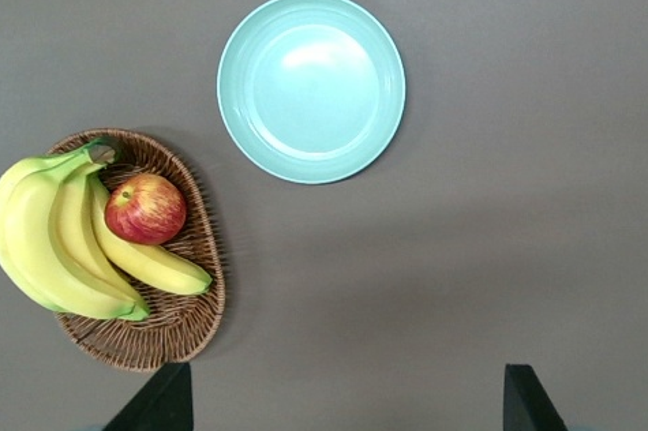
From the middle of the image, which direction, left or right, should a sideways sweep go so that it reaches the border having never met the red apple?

right

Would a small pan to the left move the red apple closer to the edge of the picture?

no

